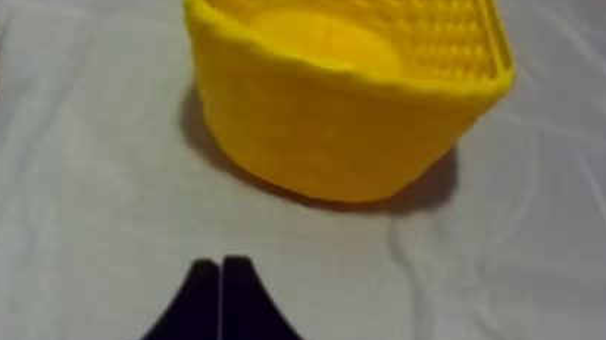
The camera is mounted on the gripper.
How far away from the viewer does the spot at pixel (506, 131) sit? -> That's 0.435 m.
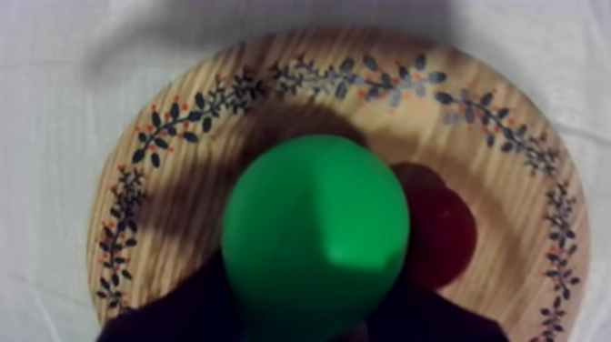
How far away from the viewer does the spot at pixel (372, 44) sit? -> That's 0.148 m.
